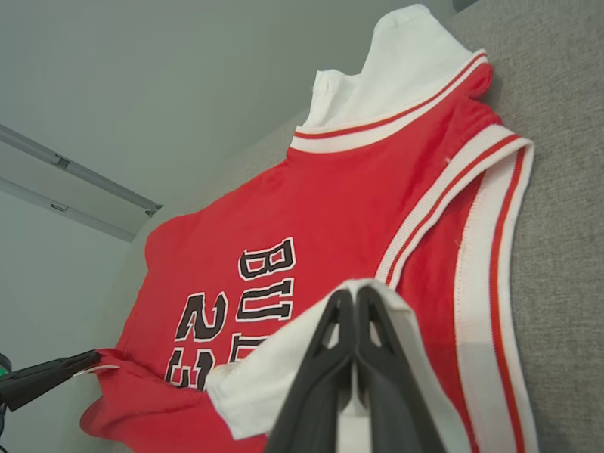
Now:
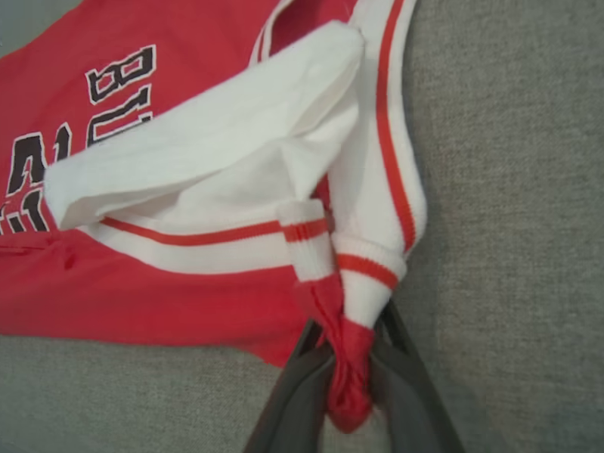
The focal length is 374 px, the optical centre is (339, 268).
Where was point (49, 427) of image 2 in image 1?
out of view
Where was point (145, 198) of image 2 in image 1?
out of view
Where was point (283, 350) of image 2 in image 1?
out of view
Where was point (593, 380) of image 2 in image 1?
out of view
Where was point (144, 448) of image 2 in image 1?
out of view
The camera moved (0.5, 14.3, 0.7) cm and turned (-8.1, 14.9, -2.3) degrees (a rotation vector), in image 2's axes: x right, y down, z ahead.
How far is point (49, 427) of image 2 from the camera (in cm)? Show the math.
Match in image 1: out of view, so can't triangulate
Depth by eye ≈ 19.1 cm
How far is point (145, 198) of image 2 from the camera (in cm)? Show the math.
Match in image 1: out of view, so can't triangulate
Depth by eye ≈ 13.1 cm
